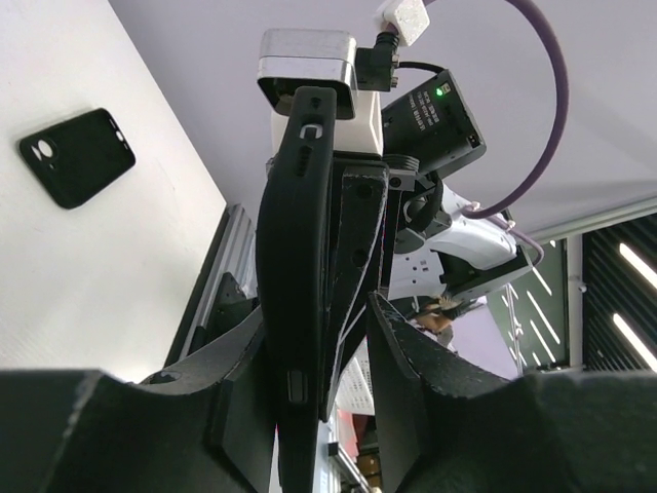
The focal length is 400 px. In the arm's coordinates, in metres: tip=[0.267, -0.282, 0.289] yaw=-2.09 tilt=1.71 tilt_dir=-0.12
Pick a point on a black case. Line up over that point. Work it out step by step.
Black case: pixel (296, 257)
Spot straight below the gripper: left of the image
Offset right in the image ~ -0.042 m, ignoring height (the point only appears right of the landing spot because of the viewpoint)
Offset up in the image ~ -0.051 m
Image right, in the arm's axes = (cos(yaw), sin(yaw)) = (cos(-2.09), sin(-2.09)) = (-0.496, -0.868)
Image up, in the arm's axes = (-sin(yaw), cos(yaw)) = (0.868, -0.496)
Move = offset right * image right + offset up * image up = -0.042 * (-0.496, -0.868) + (-0.051) * (0.868, -0.496) = (-0.023, 0.062) m
New position = tip + move = (0.267, -0.282) + (-0.023, 0.062) = (0.244, -0.220) m
Distance to move = sqrt((-0.023)**2 + 0.062**2) = 0.066 m
Lined up before moving (within 0.02 m)? 0.066 >= 0.02, so no
